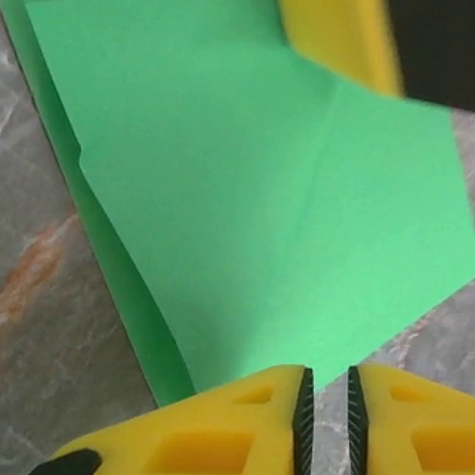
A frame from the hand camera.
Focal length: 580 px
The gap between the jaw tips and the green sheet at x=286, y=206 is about 4 cm.
